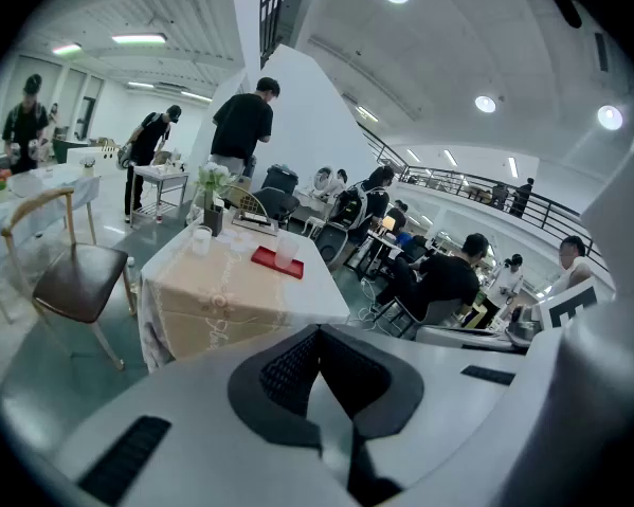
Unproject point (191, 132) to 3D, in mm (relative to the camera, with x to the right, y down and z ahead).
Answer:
(-2686, -2546, 2340)

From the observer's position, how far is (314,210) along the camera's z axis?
355.3 centimetres

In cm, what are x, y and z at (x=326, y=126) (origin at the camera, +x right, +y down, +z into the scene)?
(21.1, -278.4, 292.2)

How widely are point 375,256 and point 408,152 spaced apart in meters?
4.42

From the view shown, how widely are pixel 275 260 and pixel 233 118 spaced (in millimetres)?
1374

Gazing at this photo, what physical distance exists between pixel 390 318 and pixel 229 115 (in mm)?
2734

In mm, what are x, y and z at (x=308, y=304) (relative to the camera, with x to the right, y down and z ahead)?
(-25, 153, 469)

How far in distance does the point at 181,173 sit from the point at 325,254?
2.16 metres

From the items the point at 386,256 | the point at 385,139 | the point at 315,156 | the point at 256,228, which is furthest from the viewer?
the point at 385,139

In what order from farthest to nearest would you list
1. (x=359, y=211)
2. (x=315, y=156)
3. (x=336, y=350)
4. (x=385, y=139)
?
1. (x=385, y=139)
2. (x=315, y=156)
3. (x=359, y=211)
4. (x=336, y=350)

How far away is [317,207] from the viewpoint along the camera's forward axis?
3.53 m

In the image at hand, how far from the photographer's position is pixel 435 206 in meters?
4.15

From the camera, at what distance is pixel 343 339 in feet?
0.28

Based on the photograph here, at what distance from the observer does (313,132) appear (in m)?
2.90

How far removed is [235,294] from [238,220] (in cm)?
45.9

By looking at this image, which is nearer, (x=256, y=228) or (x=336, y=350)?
(x=336, y=350)

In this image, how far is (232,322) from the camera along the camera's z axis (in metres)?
0.37

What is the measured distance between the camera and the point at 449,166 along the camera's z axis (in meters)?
3.83

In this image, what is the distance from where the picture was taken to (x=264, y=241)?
0.70m

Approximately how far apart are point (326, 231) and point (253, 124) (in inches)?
48.39

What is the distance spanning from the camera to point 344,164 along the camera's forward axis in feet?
11.59

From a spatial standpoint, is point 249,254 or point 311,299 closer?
point 311,299

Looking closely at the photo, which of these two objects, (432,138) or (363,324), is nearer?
(363,324)
